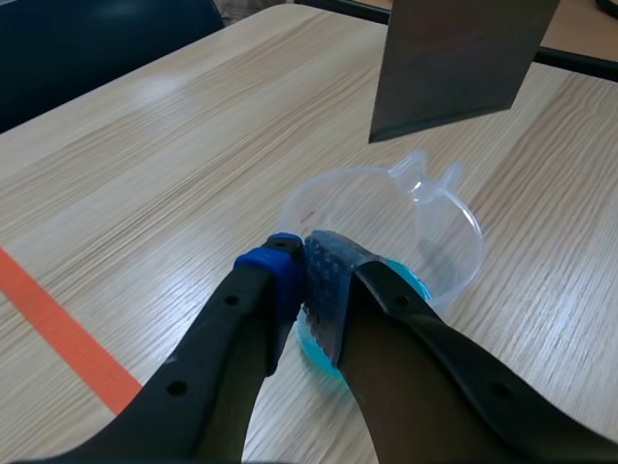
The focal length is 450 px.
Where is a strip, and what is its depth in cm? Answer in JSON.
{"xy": [105, 376], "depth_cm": 25.5}
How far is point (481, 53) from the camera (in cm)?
10.4
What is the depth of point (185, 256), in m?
0.317
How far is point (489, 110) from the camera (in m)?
0.119
